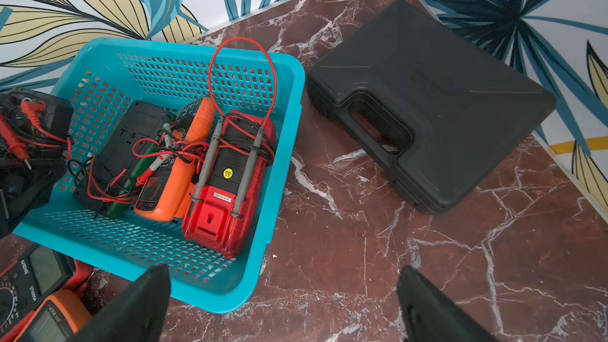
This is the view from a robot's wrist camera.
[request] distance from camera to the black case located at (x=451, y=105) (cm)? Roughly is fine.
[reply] 28
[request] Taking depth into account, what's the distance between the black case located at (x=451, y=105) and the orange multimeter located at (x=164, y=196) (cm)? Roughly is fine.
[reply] 36
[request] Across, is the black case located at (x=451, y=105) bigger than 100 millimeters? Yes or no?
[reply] Yes.
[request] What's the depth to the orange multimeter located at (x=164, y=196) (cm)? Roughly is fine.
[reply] 29
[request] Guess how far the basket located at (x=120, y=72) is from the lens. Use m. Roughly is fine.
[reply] 0.39
